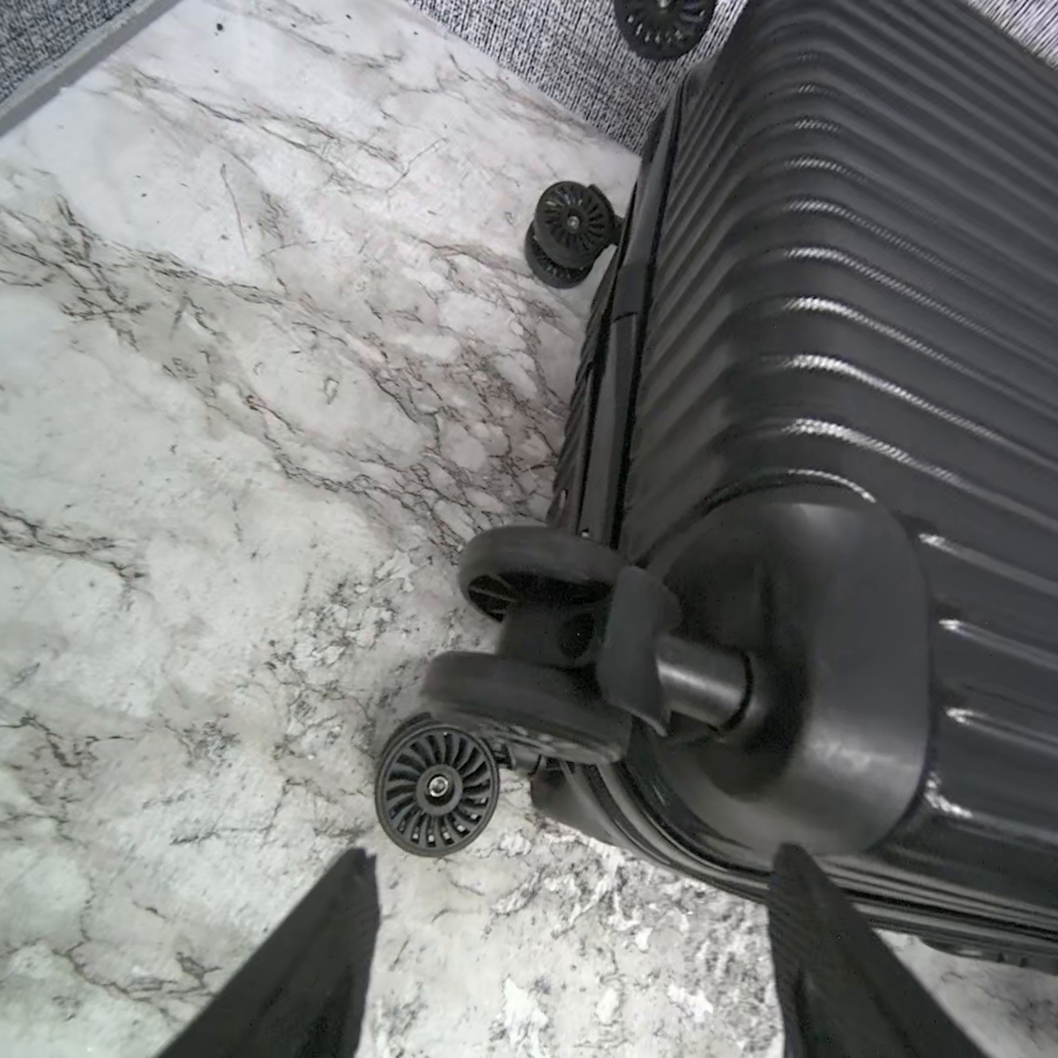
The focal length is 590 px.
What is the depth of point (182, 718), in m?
0.261
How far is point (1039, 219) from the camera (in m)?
0.220
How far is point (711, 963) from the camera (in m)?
0.305
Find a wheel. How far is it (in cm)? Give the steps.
Position in the image: (435, 780)
Edge pixels: (377, 768), (492, 812)
Span in pixels = √((492 − 377)² + (812 − 768)²) = 123 px
Physical span ≈ 5.5 cm
Depth = focal length × physical span ÷ span in pixels = 590 × 5.5 ÷ 123 = 26.4 cm
